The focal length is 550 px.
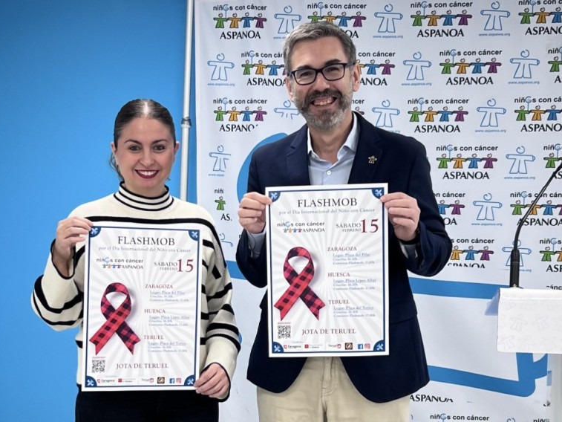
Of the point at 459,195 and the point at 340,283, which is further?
the point at 459,195

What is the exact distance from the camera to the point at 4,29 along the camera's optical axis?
116 inches

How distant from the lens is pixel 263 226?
1.56 meters

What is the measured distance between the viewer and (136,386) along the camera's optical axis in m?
1.48

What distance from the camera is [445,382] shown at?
286cm

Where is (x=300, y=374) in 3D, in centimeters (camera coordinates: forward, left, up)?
(156, -6, -46)

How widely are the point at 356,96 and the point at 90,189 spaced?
1524mm

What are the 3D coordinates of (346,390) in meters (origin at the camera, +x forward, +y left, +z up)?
(1.52, -0.18, -0.50)

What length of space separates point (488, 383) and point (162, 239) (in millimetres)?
2076

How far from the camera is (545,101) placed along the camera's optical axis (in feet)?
9.09

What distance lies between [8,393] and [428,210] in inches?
102

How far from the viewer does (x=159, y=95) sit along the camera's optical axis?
2971mm

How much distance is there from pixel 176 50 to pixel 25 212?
3.96ft

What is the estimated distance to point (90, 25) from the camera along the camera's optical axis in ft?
9.67

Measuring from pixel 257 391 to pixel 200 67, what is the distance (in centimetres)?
181

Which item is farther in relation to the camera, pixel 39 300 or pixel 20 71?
pixel 20 71

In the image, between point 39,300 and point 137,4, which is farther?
point 137,4

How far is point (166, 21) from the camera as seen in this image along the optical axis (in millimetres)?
2943

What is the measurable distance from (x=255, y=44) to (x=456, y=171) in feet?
4.06

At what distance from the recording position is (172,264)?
1522mm

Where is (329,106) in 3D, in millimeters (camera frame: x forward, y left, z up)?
(1580, -139, 302)
